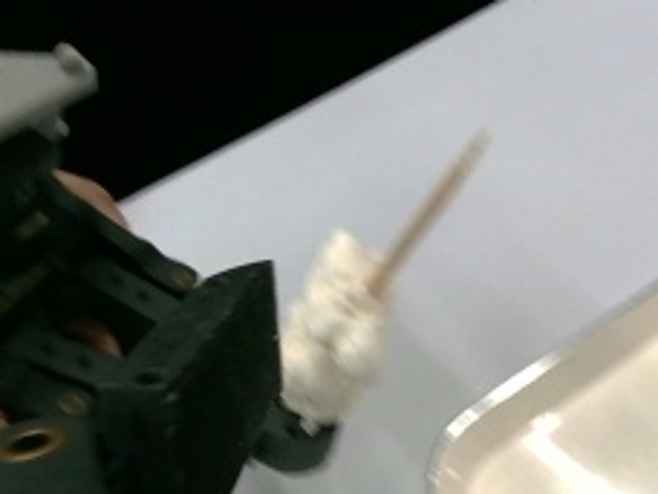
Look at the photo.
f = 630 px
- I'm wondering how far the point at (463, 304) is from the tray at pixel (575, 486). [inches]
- Roughly 4.0 inches.
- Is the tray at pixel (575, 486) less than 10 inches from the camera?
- Yep.
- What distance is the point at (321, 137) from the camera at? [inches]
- Roughly 17.8 inches.
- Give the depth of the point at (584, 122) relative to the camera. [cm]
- Roughly 33.6 centimetres.
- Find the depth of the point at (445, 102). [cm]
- Roughly 41.6 centimetres.
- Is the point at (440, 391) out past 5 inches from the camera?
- Yep.
